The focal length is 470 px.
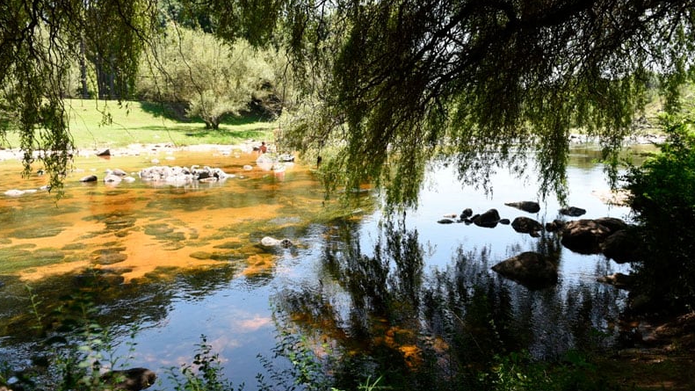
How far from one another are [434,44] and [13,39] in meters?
3.62

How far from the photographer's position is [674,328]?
5.66 meters

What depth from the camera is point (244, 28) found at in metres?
4.09

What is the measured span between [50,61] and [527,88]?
4.97m

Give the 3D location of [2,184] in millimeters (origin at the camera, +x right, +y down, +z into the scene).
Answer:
(-12665, -419, 17343)

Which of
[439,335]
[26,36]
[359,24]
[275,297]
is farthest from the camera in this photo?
[275,297]

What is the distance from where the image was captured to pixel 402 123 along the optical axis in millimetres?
6562

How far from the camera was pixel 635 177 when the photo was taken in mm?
6844

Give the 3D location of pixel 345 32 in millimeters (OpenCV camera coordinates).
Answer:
(-21, -1909, 5553)

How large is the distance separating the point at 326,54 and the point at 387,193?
14.2ft

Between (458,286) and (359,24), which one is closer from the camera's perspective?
(359,24)

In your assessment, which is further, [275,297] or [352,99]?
[275,297]

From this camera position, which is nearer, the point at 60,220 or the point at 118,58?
the point at 118,58

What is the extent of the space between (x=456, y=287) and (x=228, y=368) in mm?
4068

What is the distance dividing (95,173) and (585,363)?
67.8ft

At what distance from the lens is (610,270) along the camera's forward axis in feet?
29.4

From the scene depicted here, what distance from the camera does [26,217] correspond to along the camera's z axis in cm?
1273

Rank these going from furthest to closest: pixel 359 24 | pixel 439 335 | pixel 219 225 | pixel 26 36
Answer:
pixel 219 225, pixel 439 335, pixel 359 24, pixel 26 36

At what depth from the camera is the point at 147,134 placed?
3171 centimetres

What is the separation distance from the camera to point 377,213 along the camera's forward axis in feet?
45.0

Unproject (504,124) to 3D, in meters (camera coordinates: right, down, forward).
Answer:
(2.20, -0.99, 6.60)

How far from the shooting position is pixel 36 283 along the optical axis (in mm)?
8025

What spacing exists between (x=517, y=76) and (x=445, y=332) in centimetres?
331
